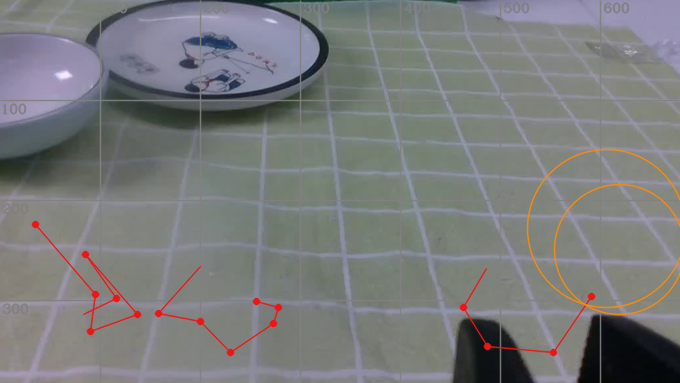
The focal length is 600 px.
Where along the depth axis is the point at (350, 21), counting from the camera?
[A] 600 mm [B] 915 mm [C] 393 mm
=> A
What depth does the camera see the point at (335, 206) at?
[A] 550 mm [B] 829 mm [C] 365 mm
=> C
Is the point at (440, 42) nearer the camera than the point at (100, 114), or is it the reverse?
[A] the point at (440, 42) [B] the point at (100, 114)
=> B
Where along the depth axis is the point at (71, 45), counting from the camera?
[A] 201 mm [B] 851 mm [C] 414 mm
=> C
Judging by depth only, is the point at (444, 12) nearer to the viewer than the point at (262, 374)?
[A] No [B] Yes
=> A
